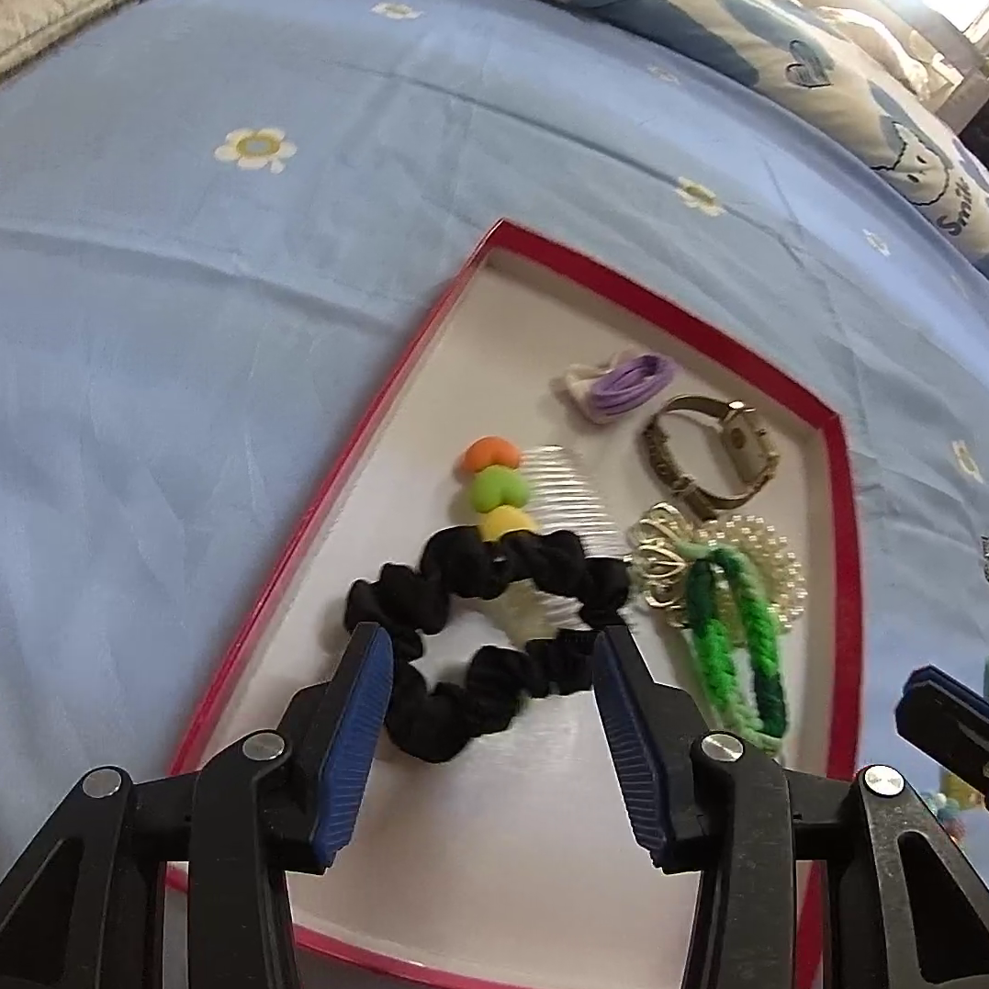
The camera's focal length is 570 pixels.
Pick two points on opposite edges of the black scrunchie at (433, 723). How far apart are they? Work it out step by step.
Physical size ≈ 5.3 cm
Edges: (444, 529), (530, 695)
Size in the image = sqrt((530 - 444)^2 + (695 - 529)^2) = 187 px
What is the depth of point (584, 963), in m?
0.131
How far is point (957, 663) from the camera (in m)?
0.257
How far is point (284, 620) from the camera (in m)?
0.157
